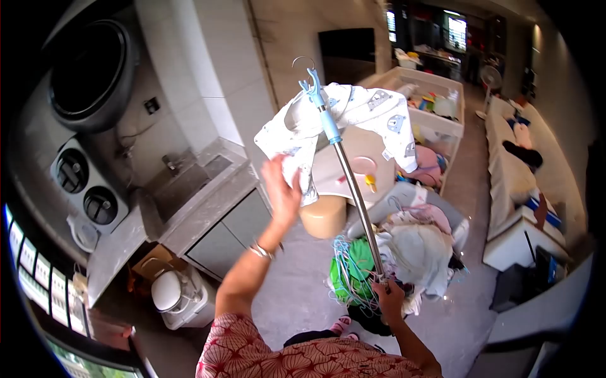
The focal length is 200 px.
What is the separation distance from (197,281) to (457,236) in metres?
1.47

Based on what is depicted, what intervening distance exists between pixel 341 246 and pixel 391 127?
1.890 ft

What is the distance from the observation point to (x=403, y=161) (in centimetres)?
43.3

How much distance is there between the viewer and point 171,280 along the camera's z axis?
0.82 meters

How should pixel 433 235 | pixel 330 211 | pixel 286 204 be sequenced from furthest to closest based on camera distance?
pixel 330 211 > pixel 433 235 > pixel 286 204

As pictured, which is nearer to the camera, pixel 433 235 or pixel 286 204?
pixel 286 204

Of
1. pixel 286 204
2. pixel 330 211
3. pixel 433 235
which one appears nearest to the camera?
pixel 286 204

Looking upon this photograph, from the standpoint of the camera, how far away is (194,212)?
0.92 m

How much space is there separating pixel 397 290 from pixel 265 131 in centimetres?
51.3

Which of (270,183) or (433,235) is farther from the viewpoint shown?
(433,235)

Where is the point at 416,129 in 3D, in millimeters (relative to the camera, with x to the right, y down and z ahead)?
(1140, -598, 1673)

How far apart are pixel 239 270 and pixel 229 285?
0.03 metres

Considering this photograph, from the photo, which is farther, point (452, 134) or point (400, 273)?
point (452, 134)

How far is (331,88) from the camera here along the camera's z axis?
1.234 feet

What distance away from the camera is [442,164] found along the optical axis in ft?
4.42

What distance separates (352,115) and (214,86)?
2.456 ft

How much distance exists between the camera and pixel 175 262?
0.94 m

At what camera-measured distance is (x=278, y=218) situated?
353 mm

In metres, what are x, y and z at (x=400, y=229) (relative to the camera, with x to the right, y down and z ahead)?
(0.377, 0.158, 0.687)

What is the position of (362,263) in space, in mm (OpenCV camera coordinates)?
(252, 320, 762)

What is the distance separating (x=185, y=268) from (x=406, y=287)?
1302 mm

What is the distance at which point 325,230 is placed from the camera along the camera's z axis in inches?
56.64

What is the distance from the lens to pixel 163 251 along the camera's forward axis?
2.830 ft
